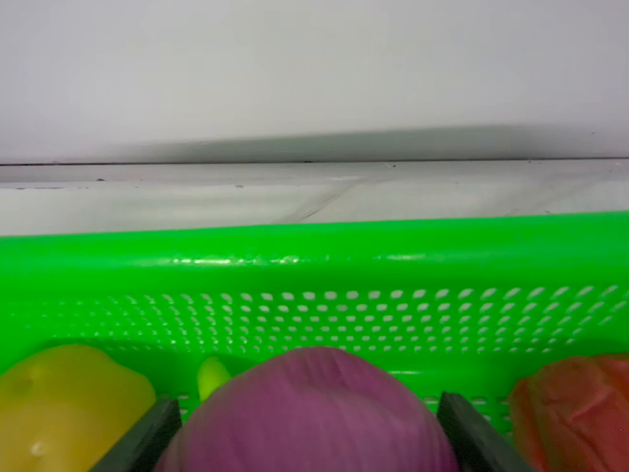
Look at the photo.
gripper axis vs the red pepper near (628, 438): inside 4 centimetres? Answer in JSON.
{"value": false}
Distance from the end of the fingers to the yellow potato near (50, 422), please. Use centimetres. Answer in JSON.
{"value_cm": 11}
